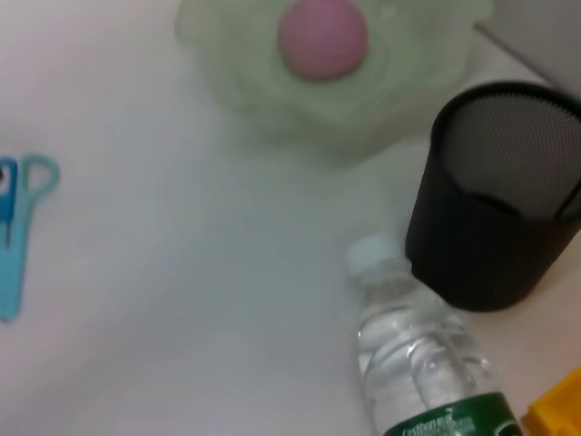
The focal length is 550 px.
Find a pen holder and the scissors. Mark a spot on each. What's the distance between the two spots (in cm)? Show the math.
Pen holder: pixel (500, 200), depth ≈ 33.4 cm
Scissors: pixel (14, 228), depth ≈ 35.3 cm
Offset in the image plane ≈ 30.3 cm
Depth offset = 35.3 - 33.4 = 1.9 cm
Straight-line distance = sqrt(offset in the image plane^2 + depth offset^2) = sqrt(30.3^2 + 1.9^2) = 30.4 cm
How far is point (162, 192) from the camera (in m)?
0.371
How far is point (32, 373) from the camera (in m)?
0.307
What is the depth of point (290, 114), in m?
0.403
